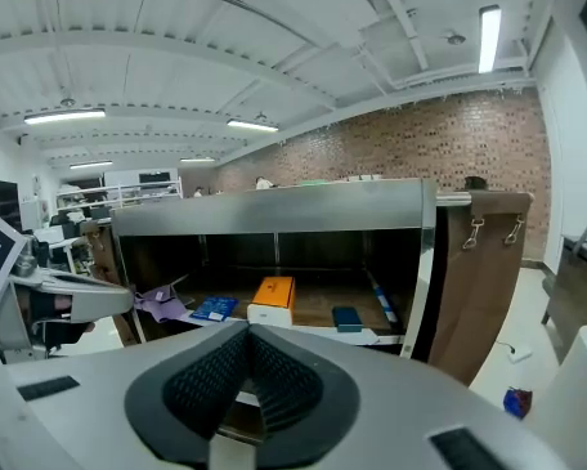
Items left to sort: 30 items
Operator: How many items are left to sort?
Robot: There are 30 items left to sort.
Operator: camera distance: the orange box at (274,294) less than the spot at (270,265)? Answer yes or no.
Robot: yes
Operator: i need the depth for the spot at (223,220)
Answer in centimetres. A rough figure will do.
Robot: About 34 cm.
Operator: What's the camera depth reading for the spot at (131,220)? Answer in centimetres. A rough figure will do.
Robot: About 38 cm.
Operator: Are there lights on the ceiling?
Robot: Yes, several are on.
Operator: Along the optical axis, what's the offset from the spot at (264,193) to the spot at (313,153)? Answer in centimetres. A rough figure will do.
Robot: 365 cm more distance.
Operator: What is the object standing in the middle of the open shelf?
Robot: It is an orange and white box.
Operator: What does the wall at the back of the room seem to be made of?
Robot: Brick.
